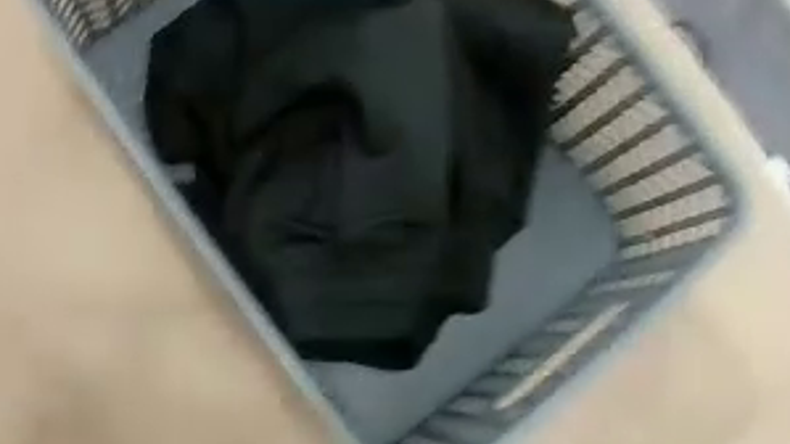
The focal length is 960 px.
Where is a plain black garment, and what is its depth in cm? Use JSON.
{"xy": [358, 173], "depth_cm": 36.5}
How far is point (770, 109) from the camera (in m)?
1.556
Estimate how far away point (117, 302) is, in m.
0.505
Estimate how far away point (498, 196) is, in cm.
45.8
